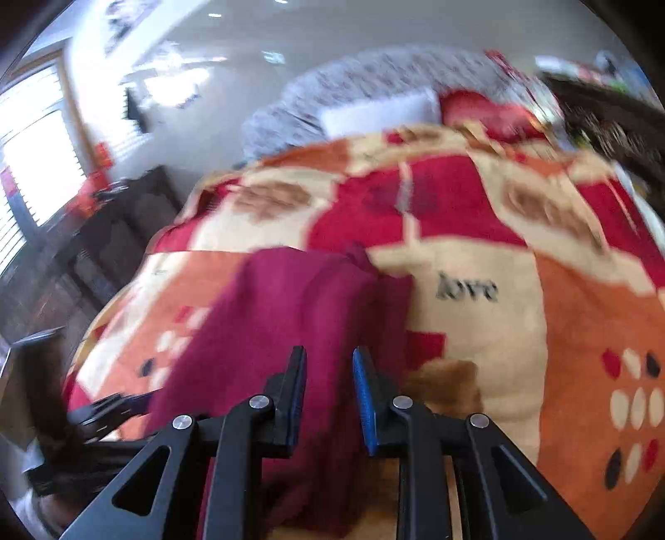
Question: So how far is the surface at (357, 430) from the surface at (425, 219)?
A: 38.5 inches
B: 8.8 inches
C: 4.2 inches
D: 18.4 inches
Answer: B: 8.8 inches

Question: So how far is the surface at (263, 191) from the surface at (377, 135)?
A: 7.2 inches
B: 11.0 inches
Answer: B: 11.0 inches

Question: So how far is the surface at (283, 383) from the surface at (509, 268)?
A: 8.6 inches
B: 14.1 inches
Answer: A: 8.6 inches

